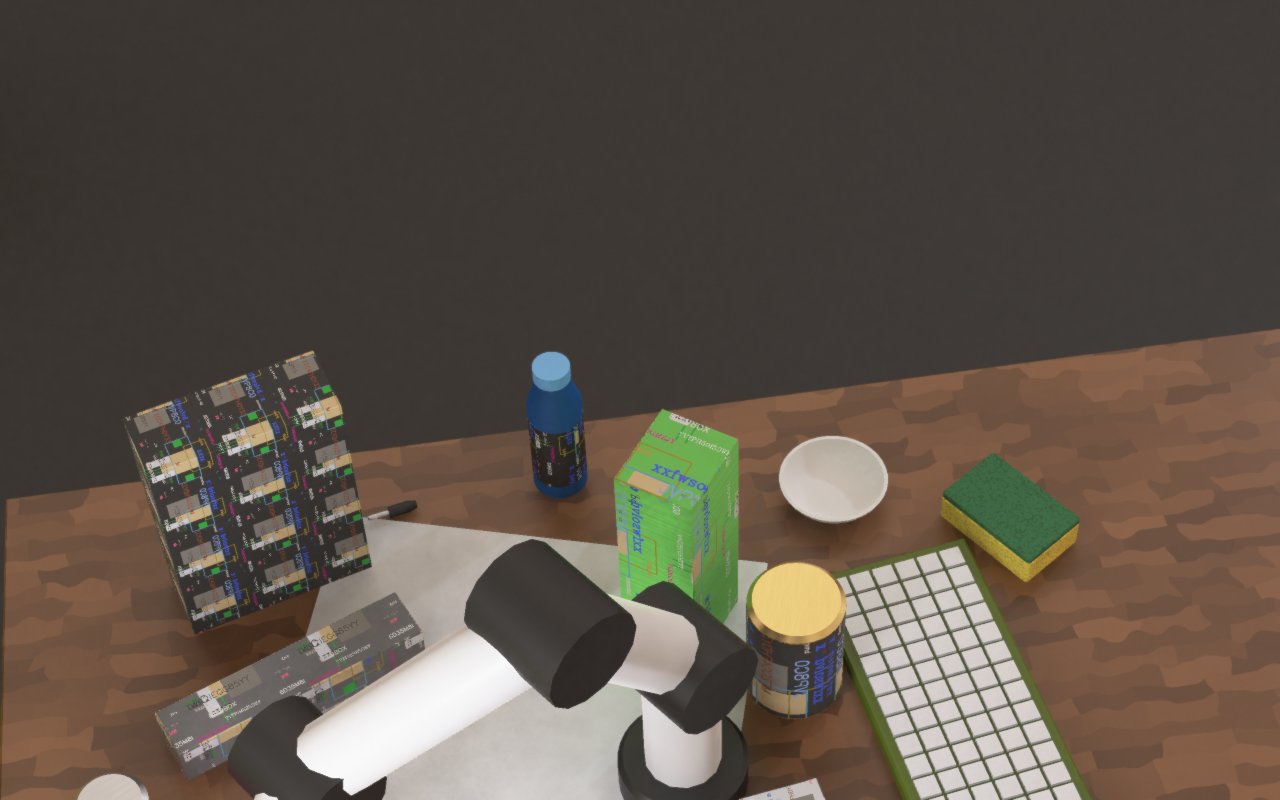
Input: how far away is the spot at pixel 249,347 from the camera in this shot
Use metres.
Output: roughly 3.05 m
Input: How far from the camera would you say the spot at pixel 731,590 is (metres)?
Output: roughly 1.91 m
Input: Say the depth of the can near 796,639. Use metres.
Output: roughly 1.78 m
